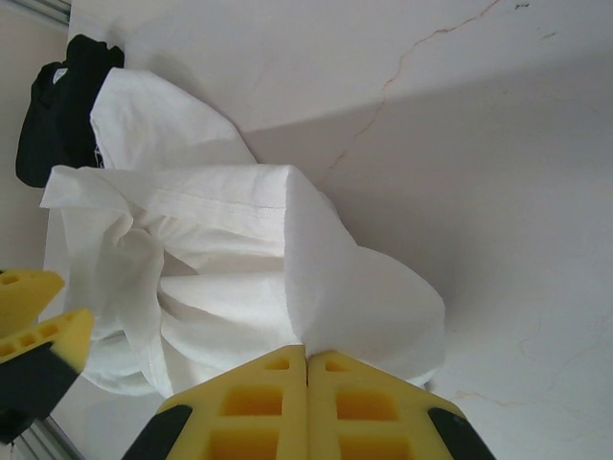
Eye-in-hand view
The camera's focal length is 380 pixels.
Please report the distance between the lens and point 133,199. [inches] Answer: 11.5 inches
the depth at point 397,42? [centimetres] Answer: 24.2 centimetres
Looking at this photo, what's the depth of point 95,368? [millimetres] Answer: 318 millimetres
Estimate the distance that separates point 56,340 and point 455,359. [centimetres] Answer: 23.8 centimetres
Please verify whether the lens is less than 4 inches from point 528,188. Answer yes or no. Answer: no
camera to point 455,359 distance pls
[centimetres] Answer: 20.9 centimetres
